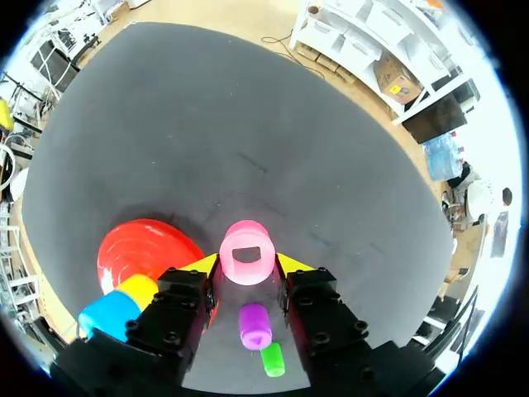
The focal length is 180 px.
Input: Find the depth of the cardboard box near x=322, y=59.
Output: 984 millimeters
